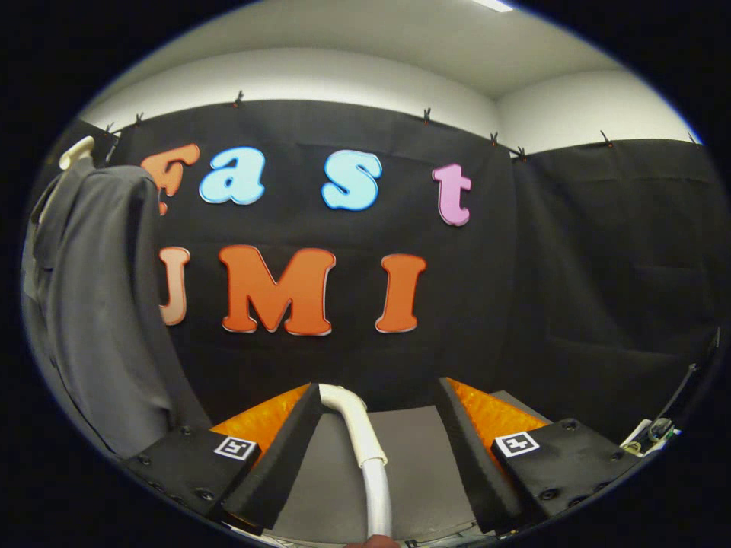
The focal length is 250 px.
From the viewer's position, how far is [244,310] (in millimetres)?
745

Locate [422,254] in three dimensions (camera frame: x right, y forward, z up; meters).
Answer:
(0.208, 0.890, 0.082)

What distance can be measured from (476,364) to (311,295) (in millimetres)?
811

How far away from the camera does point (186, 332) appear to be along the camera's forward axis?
0.69 meters

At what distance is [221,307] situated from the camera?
72.3 centimetres

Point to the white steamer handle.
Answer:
[359,425]

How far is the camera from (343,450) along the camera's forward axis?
0.902 ft

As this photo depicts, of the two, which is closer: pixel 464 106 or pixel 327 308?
pixel 327 308

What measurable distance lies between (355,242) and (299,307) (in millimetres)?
306

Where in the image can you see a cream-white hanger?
[75,152]

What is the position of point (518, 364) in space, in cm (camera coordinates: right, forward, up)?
(74.0, 97.5, -50.0)

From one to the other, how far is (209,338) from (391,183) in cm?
89.0

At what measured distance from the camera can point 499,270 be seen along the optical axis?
3.235ft

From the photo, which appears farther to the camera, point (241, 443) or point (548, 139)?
point (548, 139)

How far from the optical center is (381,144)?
0.82 m

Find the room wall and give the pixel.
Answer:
(312, 76)

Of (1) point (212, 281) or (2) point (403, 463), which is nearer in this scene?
(2) point (403, 463)

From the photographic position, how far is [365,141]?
80.4 cm

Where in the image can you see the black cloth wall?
(571, 266)

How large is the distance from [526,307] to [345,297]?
855mm

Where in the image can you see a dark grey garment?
(95,304)

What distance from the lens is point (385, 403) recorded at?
892mm
